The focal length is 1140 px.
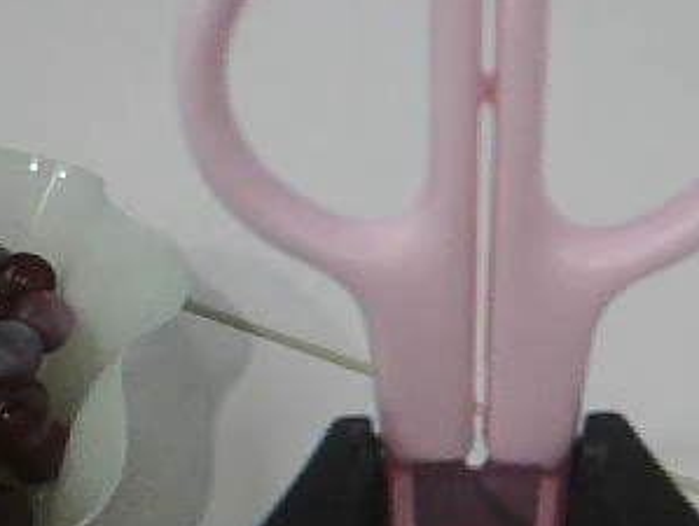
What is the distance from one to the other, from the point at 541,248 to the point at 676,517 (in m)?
0.027

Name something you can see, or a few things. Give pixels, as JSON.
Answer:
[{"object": "scissors", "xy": [489, 230]}]

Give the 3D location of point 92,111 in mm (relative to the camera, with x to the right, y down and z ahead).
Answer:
(-113, -68, 522)

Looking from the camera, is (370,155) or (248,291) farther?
(370,155)

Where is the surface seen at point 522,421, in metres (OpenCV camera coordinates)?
(0.017, 0.016, 0.113)

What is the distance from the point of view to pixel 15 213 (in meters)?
0.387

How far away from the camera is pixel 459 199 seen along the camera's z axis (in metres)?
0.104

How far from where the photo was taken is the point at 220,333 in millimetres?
392

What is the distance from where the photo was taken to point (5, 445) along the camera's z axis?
32.2cm

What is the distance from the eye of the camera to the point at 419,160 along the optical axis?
0.458 meters

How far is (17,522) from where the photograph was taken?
1.026 feet

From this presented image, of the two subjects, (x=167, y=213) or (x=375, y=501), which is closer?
(x=375, y=501)

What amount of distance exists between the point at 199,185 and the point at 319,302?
9.4 cm

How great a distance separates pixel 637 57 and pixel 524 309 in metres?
0.418

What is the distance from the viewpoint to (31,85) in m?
0.548

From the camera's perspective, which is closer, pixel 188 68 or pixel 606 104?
pixel 188 68

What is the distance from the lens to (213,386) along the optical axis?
1.221ft

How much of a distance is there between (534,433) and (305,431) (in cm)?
24.2
